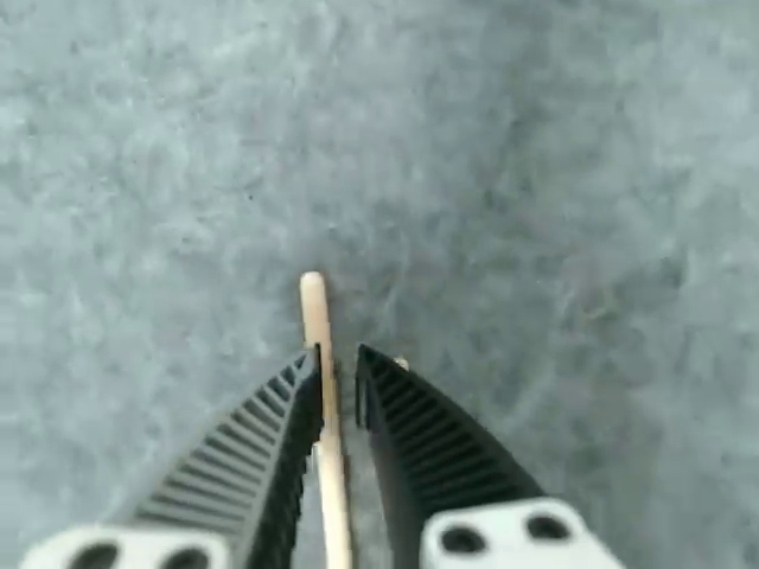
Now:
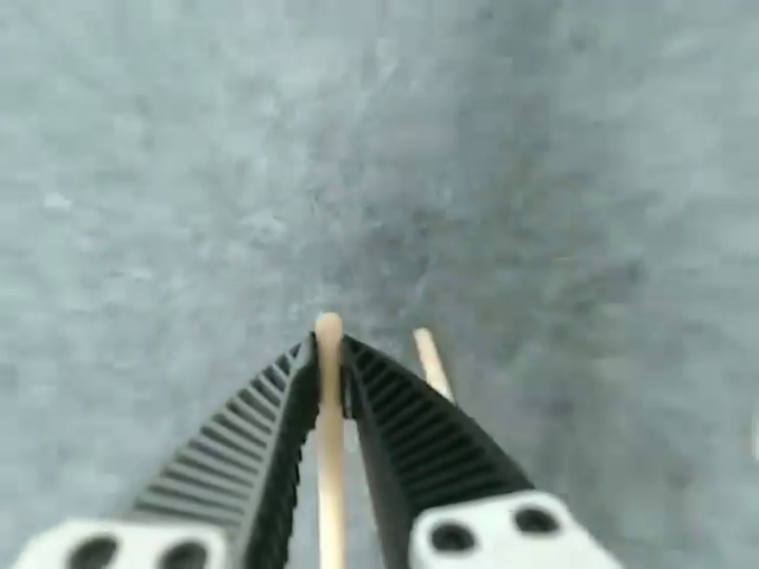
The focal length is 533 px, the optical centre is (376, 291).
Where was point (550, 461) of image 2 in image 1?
hidden
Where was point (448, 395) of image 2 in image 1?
hidden
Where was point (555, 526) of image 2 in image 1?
on the gripper
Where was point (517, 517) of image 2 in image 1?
on the gripper
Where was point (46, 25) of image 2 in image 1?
out of view
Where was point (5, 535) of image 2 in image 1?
out of view
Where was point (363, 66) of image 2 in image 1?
out of view
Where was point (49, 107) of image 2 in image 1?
out of view
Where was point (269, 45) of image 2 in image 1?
out of view
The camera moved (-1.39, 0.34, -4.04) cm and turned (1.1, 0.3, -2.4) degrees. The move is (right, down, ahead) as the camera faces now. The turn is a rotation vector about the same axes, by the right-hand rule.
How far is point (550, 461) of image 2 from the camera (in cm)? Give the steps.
In image 1: hidden, so can't triangulate
Depth by eye ~ 16.1 cm
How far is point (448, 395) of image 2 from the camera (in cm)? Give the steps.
In image 1: hidden, so can't triangulate
Depth by eye ~ 16.4 cm
